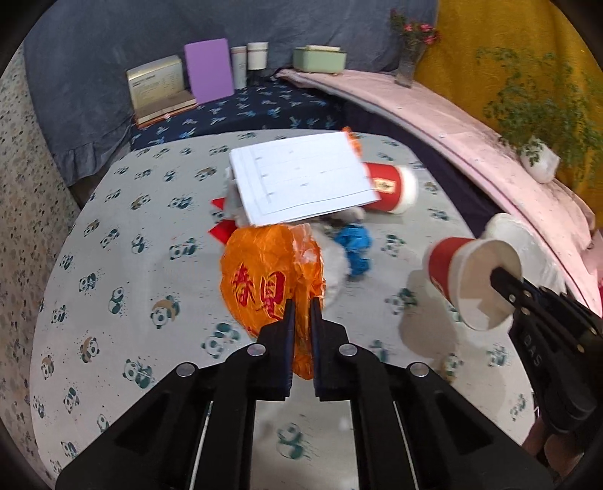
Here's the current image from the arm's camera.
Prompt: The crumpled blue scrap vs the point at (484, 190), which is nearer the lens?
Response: the crumpled blue scrap

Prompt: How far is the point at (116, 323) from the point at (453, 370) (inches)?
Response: roughly 14.0 inches

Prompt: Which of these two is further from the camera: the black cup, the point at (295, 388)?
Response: This image doesn't seem to have a black cup in it.

